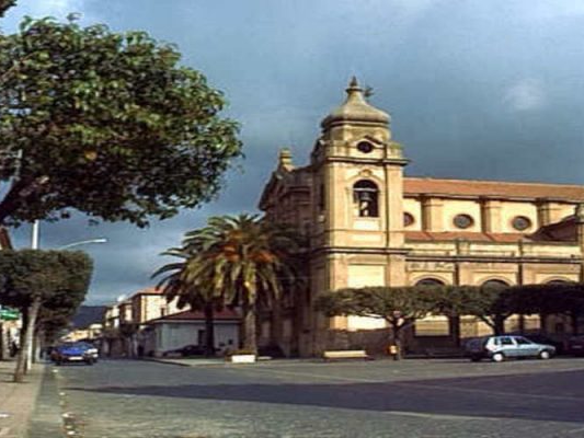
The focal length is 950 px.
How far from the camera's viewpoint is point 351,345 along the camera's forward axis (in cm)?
5896

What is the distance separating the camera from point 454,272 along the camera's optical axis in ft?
206

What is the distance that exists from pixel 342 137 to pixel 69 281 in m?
29.5

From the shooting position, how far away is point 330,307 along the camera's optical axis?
2208 inches

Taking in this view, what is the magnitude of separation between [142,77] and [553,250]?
187ft

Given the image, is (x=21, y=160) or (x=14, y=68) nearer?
(x=14, y=68)

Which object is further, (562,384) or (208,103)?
(562,384)

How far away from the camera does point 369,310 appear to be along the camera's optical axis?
55.2 meters

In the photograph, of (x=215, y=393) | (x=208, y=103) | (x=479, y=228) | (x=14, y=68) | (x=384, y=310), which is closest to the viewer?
(x=14, y=68)

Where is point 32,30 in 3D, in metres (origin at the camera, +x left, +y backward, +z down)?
(2.99, -11.06, -2.18)

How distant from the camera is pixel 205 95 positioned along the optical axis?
12.7 metres

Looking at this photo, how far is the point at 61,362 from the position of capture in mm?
55353

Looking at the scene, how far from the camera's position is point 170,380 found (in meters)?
32.8

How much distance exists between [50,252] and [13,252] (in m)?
1.37

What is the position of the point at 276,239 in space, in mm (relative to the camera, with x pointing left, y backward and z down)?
(980, -61088, 1302)

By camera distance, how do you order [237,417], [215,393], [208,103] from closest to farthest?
[208,103] < [237,417] < [215,393]

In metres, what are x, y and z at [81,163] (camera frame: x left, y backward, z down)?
(2.84, -12.96, -0.75)

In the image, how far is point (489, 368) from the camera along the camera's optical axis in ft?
123

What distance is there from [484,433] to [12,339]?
7251cm

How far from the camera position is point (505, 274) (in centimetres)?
6385

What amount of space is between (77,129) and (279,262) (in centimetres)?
4972

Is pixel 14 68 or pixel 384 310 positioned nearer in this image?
pixel 14 68

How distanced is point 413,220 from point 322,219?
8.56 m
